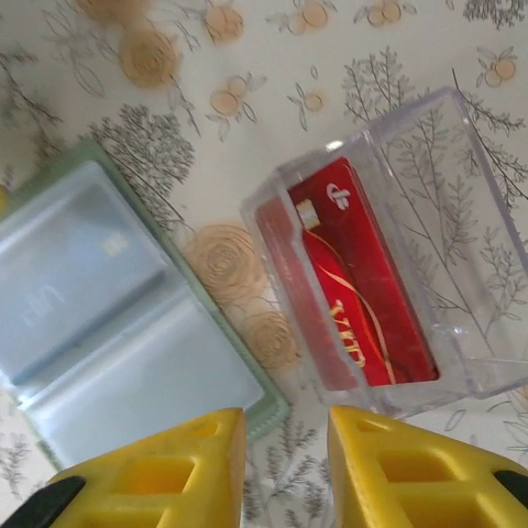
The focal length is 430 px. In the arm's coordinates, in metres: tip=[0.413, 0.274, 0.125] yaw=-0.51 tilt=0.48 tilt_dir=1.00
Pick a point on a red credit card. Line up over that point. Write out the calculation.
Red credit card: pixel (361, 286)
Where the gripper would land: (277, 348)
Error right in the image ≈ 0.033 m
Error up in the image ≈ 0.029 m
Image right, in the arm's axes = (cos(yaw), sin(yaw)) = (cos(-0.51), sin(-0.51)) = (0.873, -0.488)
Image up, in the arm's axes = (-sin(yaw), cos(yaw)) = (0.488, 0.873)
Move = error right × image right + error up × image up = 0.033 × (0.873, -0.488) + 0.029 × (0.488, 0.873) = (0.043, 0.009) m
Target = tip + move = (0.413, 0.274) + (0.043, 0.009) = (0.456, 0.283) m
Length of the move = √(0.043² + 0.009²) = 0.044 m
Lined up to begin with (within 0.02 m)? 0.044 ≥ 0.02, so no
